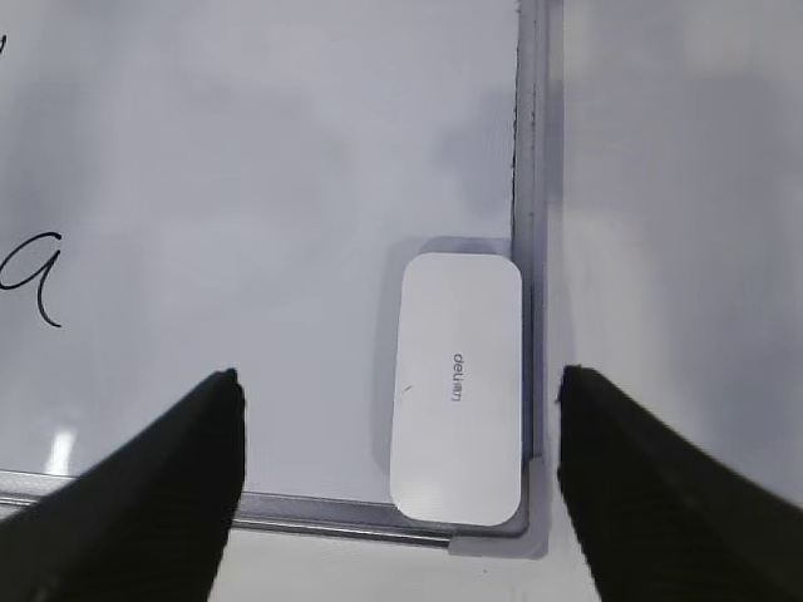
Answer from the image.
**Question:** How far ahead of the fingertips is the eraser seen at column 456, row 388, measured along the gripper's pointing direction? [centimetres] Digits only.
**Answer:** 15.2

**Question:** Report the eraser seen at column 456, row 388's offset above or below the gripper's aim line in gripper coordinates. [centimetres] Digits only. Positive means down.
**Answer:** 10.1

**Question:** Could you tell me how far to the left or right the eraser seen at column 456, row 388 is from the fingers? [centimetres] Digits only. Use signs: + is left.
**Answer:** -3.1

